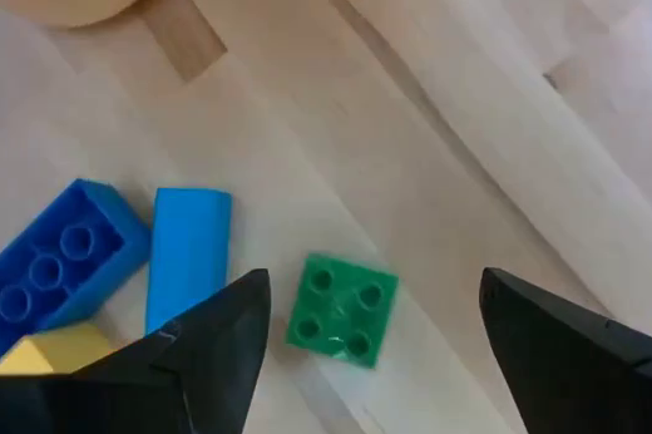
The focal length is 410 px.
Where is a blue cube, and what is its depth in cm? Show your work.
Position in the image: (79, 250)
Endpoints: (18, 236), (93, 313)
Size in the image = √((93 − 18)² + (313 − 236)²) = 107 px
Physical size ≈ 3.8 cm
Distance = focal length × physical size / size in the image = 410 × 3.8 / 107 = 14.6 cm
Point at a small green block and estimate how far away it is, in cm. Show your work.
Position in the image: (344, 302)
Endpoints: (328, 356), (354, 265)
Size in the image = √((354 − 328)² + (356 − 265)²) = 95 px
Physical size ≈ 3.1 cm
Distance = focal length × physical size / size in the image = 410 × 3.1 / 95 = 13.4 cm
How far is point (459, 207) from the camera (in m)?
0.15
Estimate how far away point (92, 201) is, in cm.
14.0
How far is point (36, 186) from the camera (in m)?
0.17
